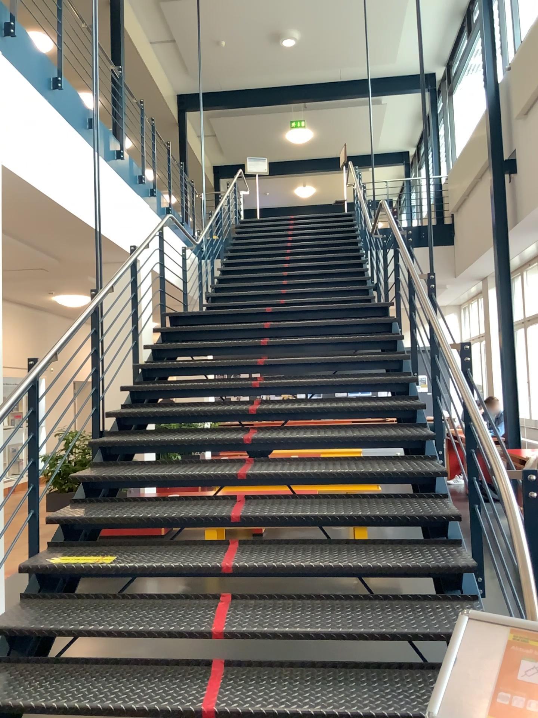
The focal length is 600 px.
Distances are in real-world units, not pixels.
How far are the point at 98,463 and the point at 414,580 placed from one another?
2009 millimetres

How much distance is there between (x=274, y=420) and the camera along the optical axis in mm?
4059

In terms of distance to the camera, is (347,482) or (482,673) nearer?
(482,673)

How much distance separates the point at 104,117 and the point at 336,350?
8.49 feet

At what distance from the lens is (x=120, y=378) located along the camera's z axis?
15.1 ft

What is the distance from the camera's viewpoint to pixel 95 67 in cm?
447

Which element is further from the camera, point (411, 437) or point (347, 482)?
point (411, 437)

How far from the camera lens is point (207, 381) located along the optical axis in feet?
15.2

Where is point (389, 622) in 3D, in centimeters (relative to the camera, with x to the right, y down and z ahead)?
(50, 112, 246)

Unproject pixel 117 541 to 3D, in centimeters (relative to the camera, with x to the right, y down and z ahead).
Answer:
(-78, 98, 308)

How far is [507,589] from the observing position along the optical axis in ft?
7.80

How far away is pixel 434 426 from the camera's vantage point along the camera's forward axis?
3.71 meters

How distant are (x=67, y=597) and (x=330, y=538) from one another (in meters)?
1.29

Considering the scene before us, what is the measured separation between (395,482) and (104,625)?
1703mm

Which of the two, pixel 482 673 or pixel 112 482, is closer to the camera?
pixel 482 673

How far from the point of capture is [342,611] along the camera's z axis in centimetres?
249

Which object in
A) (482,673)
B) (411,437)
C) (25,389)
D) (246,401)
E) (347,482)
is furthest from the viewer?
(246,401)

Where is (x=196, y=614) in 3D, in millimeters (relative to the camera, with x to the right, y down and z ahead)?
(-311, 1140, 2588)

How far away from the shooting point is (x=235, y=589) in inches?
107

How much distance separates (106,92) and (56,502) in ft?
10.2

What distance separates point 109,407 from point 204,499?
1332mm

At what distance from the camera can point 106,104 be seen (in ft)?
15.2

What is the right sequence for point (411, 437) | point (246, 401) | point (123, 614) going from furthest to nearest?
point (246, 401)
point (411, 437)
point (123, 614)
